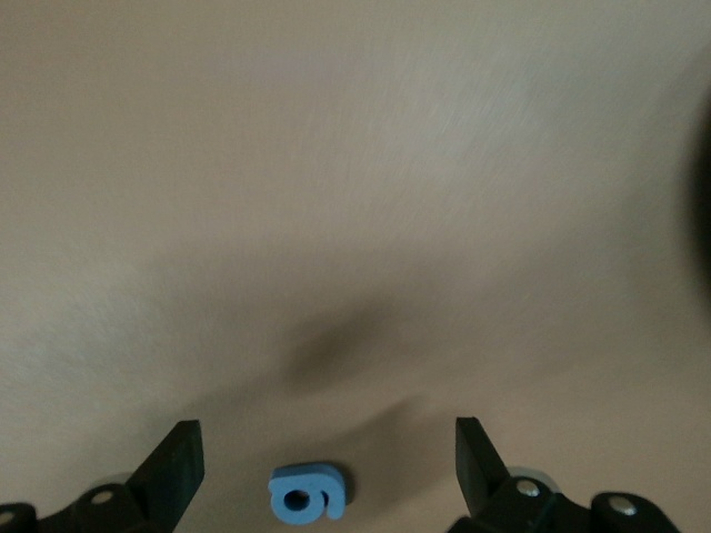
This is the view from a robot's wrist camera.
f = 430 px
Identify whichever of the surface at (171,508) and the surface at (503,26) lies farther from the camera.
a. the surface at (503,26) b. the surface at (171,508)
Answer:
a. the surface at (503,26)
